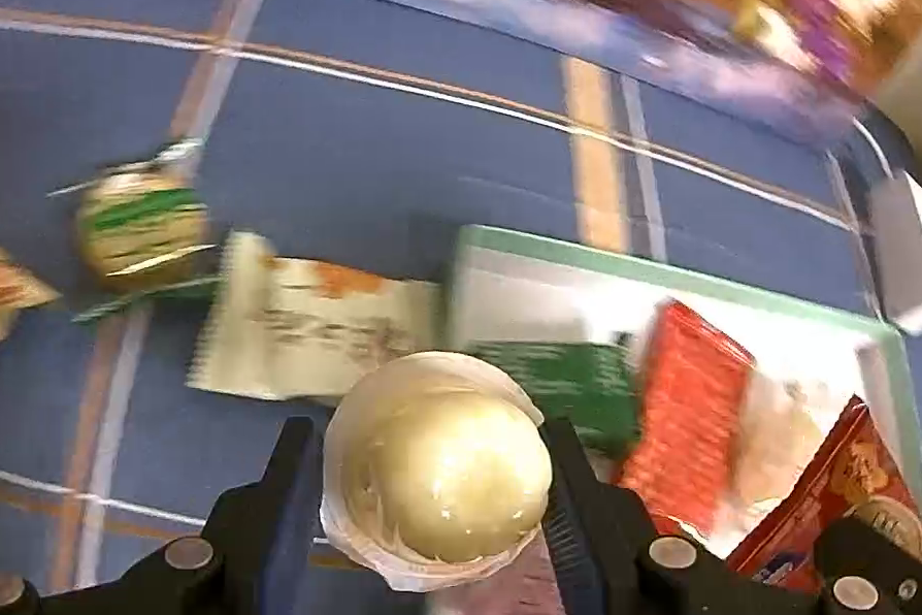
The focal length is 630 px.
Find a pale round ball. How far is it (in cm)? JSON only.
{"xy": [456, 468], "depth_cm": 9.1}
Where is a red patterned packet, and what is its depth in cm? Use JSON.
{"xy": [696, 371], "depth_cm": 27.8}
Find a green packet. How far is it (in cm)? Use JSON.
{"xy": [582, 381], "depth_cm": 23.9}
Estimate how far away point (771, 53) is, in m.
0.36
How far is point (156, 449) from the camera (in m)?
0.21
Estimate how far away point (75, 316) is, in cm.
22.1
